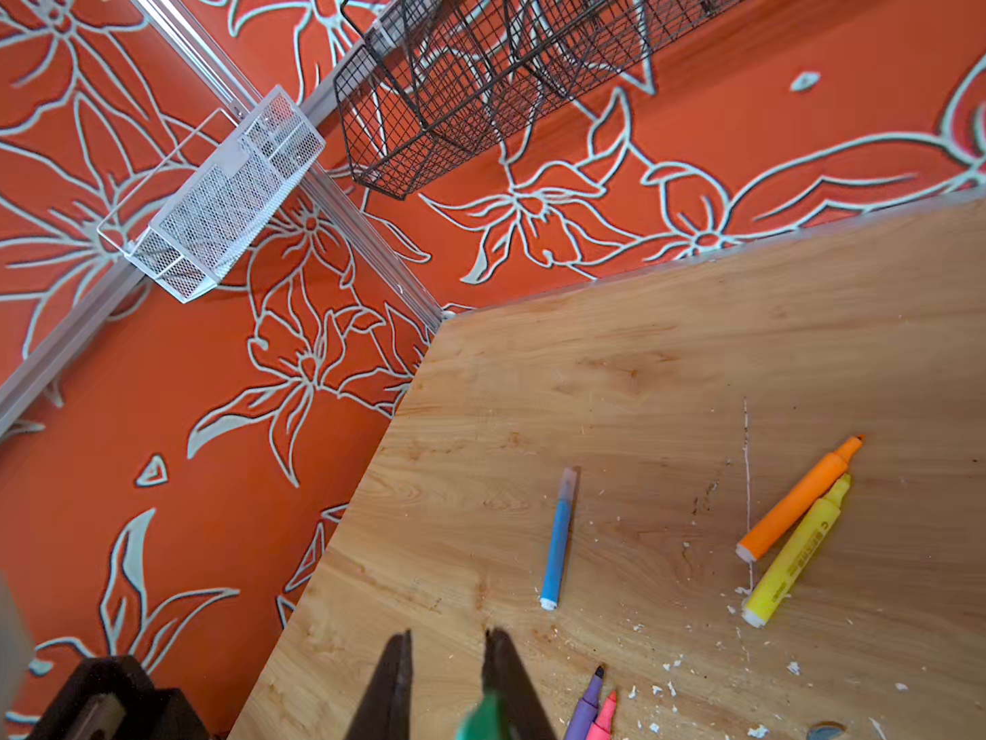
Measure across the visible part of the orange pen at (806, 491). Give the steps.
Actual span ≈ 12.3 cm
Edges: (741, 558), (863, 435)
Span in pixels = √((863 - 741)² + (558 - 435)²) = 173 px
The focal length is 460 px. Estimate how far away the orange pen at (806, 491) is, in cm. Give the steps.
Depth = focal length × actual span / span in pixels = 460 × 12.3 / 173 = 32.7 cm
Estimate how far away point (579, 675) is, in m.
0.38
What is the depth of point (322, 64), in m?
0.59
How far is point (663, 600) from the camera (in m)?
0.37
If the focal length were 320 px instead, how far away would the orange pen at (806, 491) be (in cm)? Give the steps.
Depth = focal length × actual span / span in pixels = 320 × 12.3 / 173 = 22.8 cm
